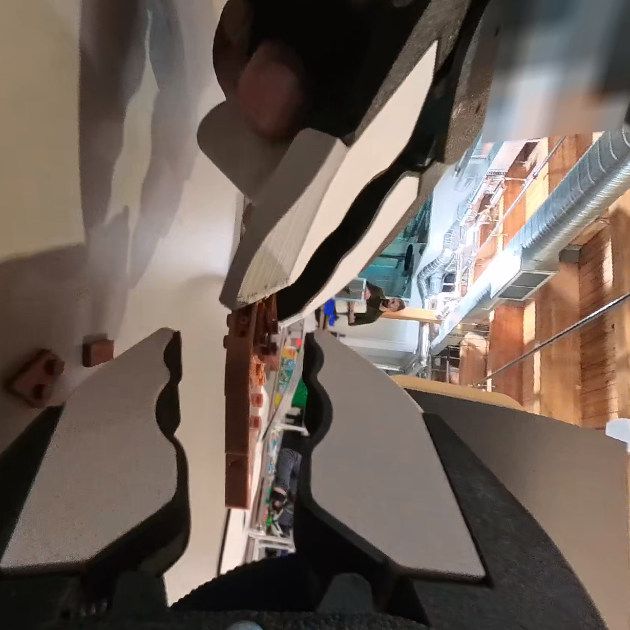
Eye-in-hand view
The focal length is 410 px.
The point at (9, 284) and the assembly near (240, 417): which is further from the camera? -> The assembly near (240, 417) is further away.
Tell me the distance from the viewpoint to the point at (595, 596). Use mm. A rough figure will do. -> The camera is 602 millimetres from the point at (595, 596).
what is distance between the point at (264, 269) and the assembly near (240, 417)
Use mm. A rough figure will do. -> Approximately 46 millimetres.
